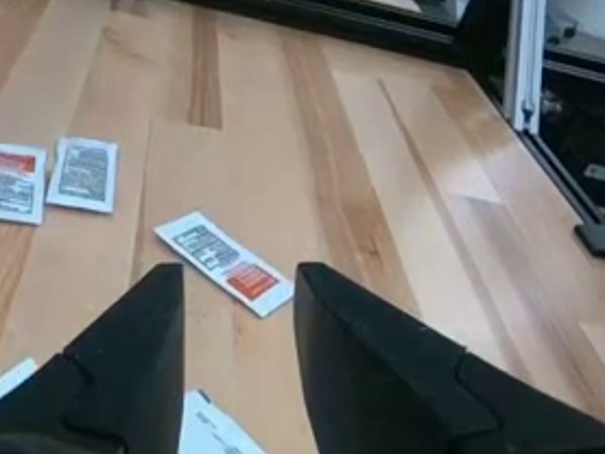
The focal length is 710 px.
From where the picture was taken, point (263,267) is about 32 cm away.
From where the picture was taken, point (309,123) is about 46 cm away.
From where the picture was taken, point (36,145) is about 34 cm away.
From where the picture was taken, point (335,53) is about 58 cm away.
